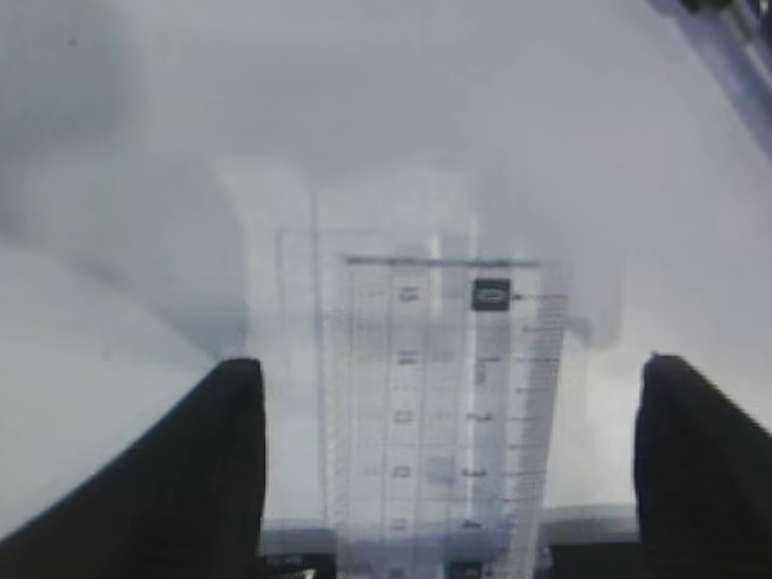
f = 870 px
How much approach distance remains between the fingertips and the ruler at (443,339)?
1.7 centimeters.
